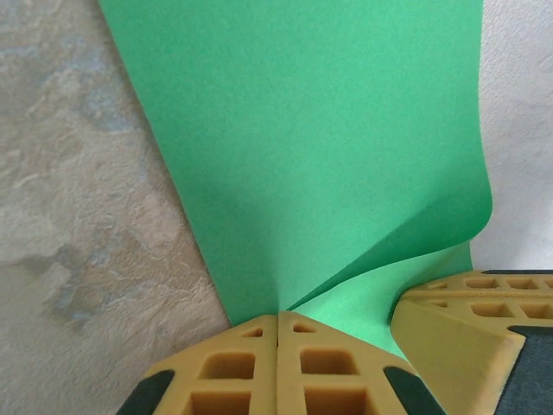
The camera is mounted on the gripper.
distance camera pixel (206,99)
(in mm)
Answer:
Around 63 mm.
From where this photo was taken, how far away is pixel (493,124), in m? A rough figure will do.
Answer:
Roughly 0.12 m from the viewpoint.
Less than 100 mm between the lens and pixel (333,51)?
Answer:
yes
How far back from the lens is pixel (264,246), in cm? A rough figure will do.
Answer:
It's 8 cm away.
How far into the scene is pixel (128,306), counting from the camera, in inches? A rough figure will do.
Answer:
I'd estimate 3 in.
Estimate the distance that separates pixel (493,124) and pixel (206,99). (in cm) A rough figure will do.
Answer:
10 cm or so.
